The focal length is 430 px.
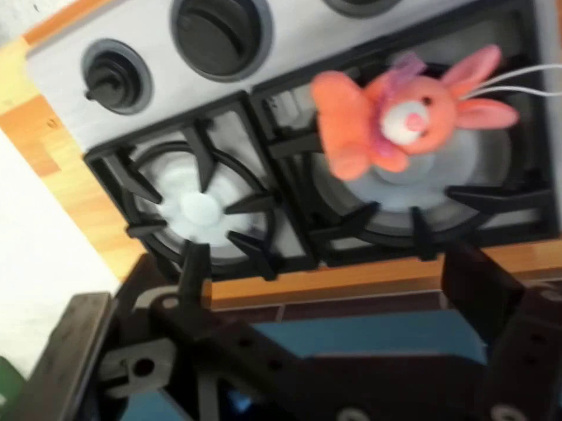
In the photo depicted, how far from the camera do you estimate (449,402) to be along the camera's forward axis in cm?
8.1

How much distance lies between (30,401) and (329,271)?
0.913 feet

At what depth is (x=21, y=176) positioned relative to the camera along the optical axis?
4.107ft

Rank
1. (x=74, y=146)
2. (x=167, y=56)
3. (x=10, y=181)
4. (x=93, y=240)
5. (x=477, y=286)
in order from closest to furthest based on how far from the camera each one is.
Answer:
(x=477, y=286)
(x=167, y=56)
(x=74, y=146)
(x=93, y=240)
(x=10, y=181)

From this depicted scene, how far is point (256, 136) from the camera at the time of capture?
25.3 cm

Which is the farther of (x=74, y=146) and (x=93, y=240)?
(x=93, y=240)

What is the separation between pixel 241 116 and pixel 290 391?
7.73 inches

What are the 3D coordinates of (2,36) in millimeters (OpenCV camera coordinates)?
(-648, -406, 968)

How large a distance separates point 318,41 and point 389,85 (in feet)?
0.16

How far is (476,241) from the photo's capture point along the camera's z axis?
262 mm

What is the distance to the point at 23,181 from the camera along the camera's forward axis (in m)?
1.26

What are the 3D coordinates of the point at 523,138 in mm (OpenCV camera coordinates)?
(119, -36, 220)

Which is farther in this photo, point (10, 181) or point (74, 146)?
point (10, 181)

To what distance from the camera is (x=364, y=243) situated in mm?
293

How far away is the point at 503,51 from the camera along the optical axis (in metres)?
0.20

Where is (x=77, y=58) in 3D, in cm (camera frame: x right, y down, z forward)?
(-12.8, -9.6, 26.3)

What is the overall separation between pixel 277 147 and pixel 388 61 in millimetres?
76

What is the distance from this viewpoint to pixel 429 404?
8.0cm

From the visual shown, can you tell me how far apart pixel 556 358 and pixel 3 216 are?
1.64 metres

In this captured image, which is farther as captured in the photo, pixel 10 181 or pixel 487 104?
pixel 10 181

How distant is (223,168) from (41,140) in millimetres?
171

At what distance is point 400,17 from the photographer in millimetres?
205

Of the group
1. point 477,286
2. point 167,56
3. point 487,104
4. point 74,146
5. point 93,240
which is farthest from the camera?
point 93,240
